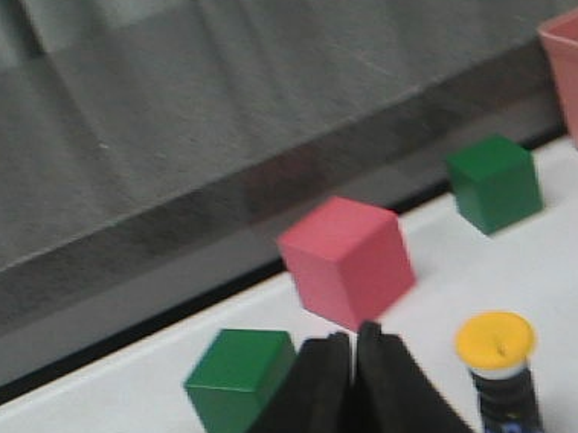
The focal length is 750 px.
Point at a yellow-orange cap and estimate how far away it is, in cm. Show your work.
Pixel: (496, 340)
Edge pixels: (457, 353), (531, 328)
Size in pixels = sqrt((531 - 457)^2 + (353 - 328)^2) = 78 px
Real size ≈ 3.6 cm
Depth = focal length * real size / size in pixels = 750 * 3.6 / 78 = 34.6 cm
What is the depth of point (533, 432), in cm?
35.7
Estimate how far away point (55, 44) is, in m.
1.051
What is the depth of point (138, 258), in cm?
53.0
